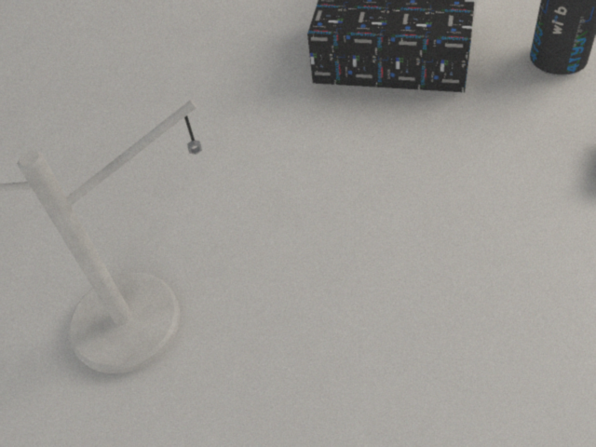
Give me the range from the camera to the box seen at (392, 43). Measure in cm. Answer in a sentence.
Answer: It's about 76.1 centimetres away.
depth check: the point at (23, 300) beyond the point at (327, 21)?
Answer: no
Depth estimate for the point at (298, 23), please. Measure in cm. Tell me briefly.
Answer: Approximately 91.0 centimetres.
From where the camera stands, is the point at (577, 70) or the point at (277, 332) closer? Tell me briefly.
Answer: Closer: the point at (277, 332)
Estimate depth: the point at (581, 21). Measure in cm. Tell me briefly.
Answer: Roughly 73.3 centimetres.
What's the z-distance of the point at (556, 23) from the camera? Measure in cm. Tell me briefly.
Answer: Estimated at 74.4 centimetres.
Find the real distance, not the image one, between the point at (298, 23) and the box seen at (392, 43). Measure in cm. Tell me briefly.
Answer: Straight line: 19.4 centimetres.
